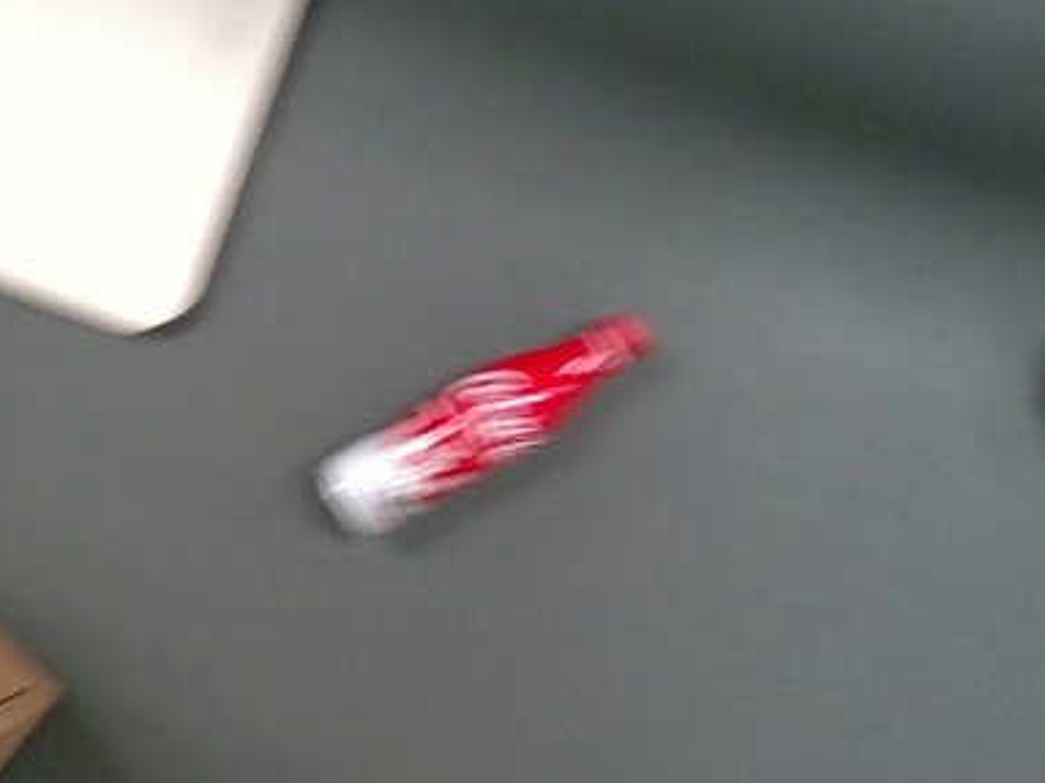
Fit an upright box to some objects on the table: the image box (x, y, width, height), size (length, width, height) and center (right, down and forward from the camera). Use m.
- red bottle: [317, 316, 338, 219], [0.201, 0.052, 0.041], [-0.021, 0.016, 0.603] m

